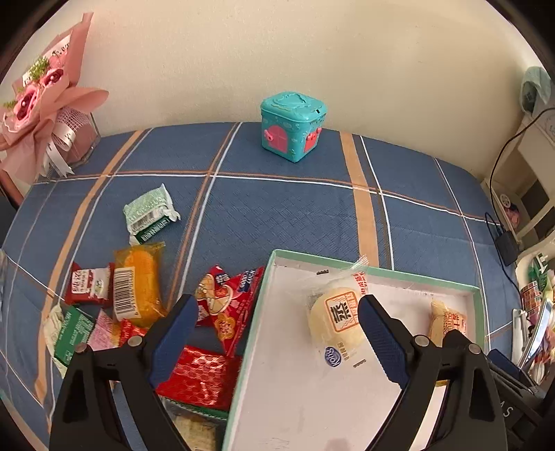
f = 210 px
Query: I'm wondering how far the blue cloth @ (278, 208) is from the surface at (374, 339). Roughly is fine. Say it as you would aloud.
Result: Twenty centimetres.
Query: I'm wondering how far the surface at (303, 345) is from the surface at (355, 95). Roughly is fine. Say it as you would aloud.
Result: Forty-two centimetres.
Query: I'm wondering how far the surface at (307, 272) is from the surface at (180, 99). Roughly is fine. Say it as you would aloud.
Result: Forty-two centimetres.
